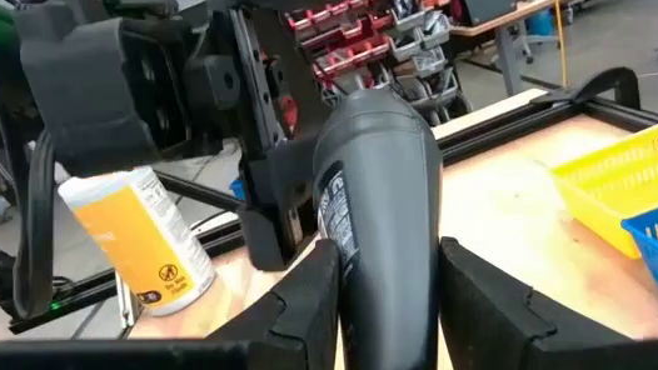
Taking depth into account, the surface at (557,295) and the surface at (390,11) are 198.7 centimeters apart.
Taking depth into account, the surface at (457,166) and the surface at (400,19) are 164.8 centimeters apart.
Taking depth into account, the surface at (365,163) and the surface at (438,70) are 219.0 centimeters apart.
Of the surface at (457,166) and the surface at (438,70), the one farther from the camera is the surface at (438,70).
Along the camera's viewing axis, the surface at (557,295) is 33.4 centimeters out.
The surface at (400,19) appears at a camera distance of 203.4 centimeters.
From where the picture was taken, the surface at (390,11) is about 205.7 centimeters away.
